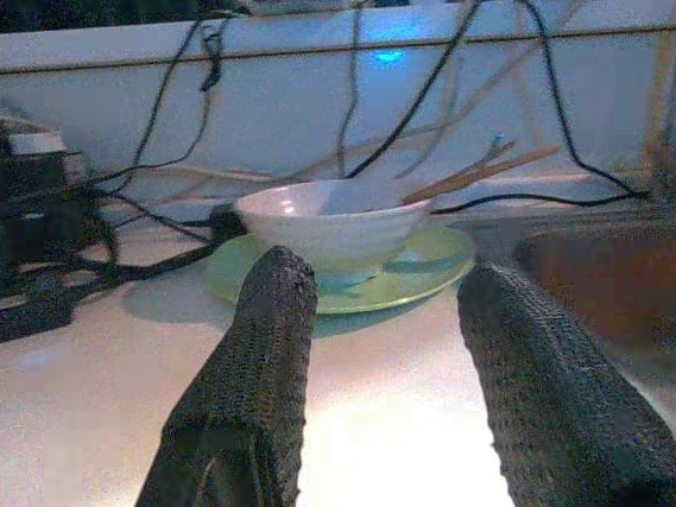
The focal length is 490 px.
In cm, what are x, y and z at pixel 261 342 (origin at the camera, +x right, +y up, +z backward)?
(-1.1, -1.3, -7.2)

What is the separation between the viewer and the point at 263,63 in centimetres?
54.3

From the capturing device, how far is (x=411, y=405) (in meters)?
0.23

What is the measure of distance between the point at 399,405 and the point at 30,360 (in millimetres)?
241

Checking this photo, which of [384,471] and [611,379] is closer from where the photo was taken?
[611,379]

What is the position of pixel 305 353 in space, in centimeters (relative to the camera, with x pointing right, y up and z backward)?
(-0.6, -1.9, -9.1)

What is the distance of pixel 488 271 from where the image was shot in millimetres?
95

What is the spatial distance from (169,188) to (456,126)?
0.35 m

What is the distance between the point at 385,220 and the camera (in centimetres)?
32.1

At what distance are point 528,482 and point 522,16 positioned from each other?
55.4 centimetres

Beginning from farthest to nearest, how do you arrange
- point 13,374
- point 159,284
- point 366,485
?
point 159,284, point 13,374, point 366,485

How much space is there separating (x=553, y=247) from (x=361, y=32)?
12.26 inches

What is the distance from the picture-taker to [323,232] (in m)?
0.32

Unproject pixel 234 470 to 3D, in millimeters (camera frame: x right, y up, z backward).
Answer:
(-12, -26, -58)

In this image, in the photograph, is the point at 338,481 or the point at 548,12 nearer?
the point at 338,481

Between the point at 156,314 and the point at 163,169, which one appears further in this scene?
the point at 163,169

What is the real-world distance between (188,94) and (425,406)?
0.46 metres

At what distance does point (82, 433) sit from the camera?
0.778 ft

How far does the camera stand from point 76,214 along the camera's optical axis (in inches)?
20.48

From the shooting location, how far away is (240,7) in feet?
1.71

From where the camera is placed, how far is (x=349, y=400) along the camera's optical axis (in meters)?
0.24

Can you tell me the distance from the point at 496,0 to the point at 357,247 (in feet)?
1.18

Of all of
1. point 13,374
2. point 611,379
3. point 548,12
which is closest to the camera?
point 611,379
